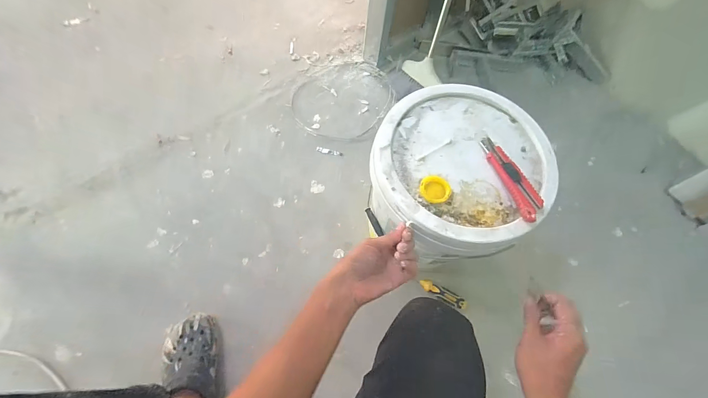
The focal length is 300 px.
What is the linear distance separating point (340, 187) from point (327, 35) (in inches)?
23.91

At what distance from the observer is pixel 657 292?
2.962ft

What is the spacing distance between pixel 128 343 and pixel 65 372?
0.133 meters

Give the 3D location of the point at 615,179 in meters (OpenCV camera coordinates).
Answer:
(0.780, -0.059, 0.891)

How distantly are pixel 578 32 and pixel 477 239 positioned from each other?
97.0 centimetres

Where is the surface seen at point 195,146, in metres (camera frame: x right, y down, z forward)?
(-0.458, -0.153, 0.862)

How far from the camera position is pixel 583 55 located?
988 mm

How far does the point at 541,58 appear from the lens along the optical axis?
1.003m

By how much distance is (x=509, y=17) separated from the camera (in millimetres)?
1059

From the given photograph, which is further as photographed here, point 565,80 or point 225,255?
point 565,80

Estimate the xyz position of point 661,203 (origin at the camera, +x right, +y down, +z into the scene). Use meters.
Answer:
(0.897, 0.014, 0.872)

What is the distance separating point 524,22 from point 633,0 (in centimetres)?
28.4

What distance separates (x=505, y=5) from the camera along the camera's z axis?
1050 mm

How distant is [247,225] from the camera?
2.604 feet

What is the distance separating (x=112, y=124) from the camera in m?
0.900

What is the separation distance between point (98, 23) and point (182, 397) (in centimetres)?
120.5

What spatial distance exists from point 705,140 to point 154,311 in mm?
1592

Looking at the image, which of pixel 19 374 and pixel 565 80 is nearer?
pixel 19 374

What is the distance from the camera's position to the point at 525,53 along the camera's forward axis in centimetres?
100.2

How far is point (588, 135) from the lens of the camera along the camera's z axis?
0.921 metres

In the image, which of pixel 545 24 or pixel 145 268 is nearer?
pixel 145 268
